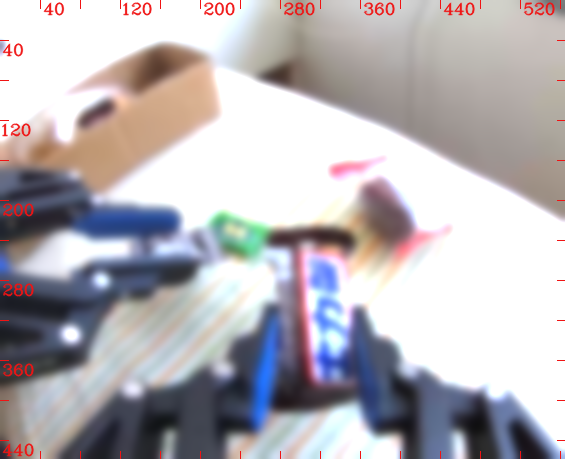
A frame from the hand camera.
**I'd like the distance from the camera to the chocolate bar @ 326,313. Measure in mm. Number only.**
106

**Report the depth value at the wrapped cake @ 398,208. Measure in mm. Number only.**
157

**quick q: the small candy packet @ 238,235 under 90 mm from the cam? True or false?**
false

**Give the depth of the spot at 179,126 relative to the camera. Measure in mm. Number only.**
248

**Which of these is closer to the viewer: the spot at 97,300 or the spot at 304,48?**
spot at 97,300

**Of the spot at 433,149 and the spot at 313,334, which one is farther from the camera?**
spot at 433,149

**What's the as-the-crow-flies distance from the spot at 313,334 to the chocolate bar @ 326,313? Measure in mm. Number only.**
10

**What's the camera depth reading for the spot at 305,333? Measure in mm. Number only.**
102

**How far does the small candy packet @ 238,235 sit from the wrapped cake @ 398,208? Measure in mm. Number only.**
96

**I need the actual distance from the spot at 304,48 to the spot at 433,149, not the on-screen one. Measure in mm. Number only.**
380

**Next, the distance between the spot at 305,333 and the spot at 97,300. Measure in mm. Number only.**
80

